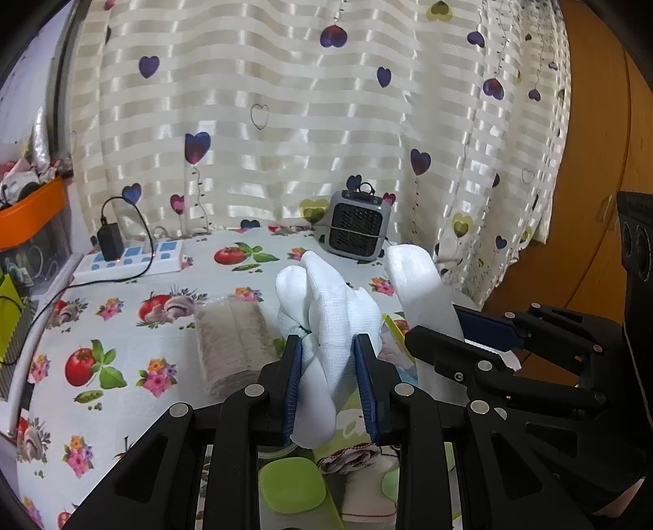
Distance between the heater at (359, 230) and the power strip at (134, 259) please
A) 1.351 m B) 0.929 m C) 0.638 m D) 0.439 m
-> D
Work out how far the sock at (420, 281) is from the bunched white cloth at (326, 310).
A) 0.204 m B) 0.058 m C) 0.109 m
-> B
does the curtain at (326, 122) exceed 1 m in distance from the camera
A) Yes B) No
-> B
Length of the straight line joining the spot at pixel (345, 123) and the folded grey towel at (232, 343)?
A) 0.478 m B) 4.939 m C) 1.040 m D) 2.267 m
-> A
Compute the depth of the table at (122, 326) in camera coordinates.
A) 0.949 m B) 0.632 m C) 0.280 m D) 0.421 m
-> C
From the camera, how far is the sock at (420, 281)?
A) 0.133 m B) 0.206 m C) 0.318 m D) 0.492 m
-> A
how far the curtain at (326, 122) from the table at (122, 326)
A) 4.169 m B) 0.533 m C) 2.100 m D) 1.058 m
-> B
